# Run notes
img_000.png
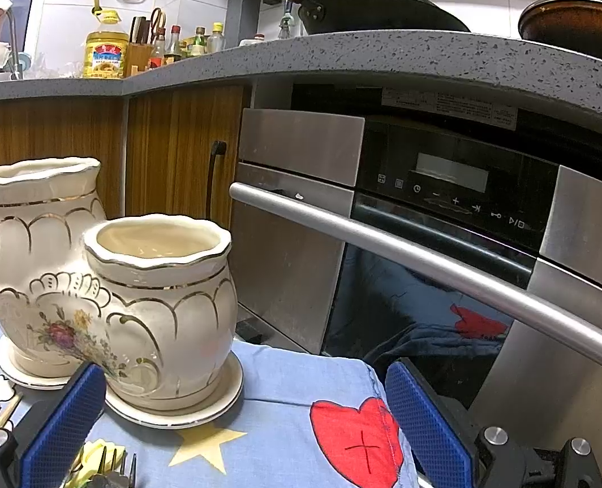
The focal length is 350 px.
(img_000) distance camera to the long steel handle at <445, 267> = 25 centimetres.
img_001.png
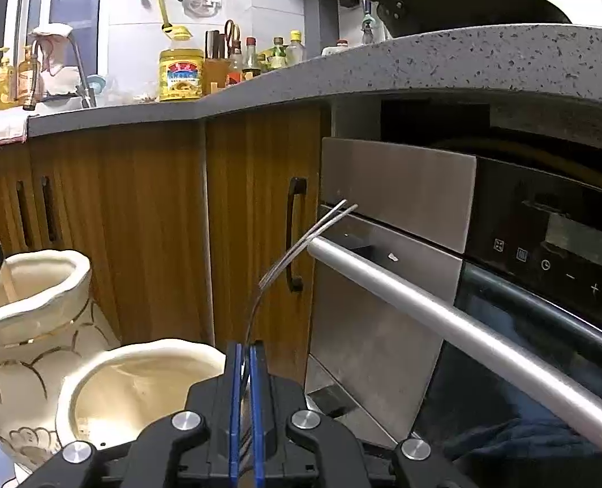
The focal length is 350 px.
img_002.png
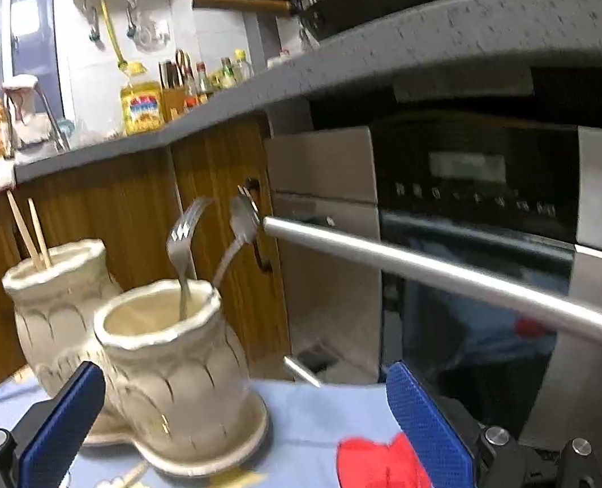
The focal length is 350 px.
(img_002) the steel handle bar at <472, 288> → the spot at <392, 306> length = 15 centimetres.
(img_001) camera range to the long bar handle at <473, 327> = 19 centimetres.
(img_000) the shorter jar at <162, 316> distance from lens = 15 centimetres.
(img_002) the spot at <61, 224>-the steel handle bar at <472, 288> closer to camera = The steel handle bar at <472, 288>.
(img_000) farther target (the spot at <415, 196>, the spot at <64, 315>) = The spot at <415, 196>.
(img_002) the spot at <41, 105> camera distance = 116 centimetres.
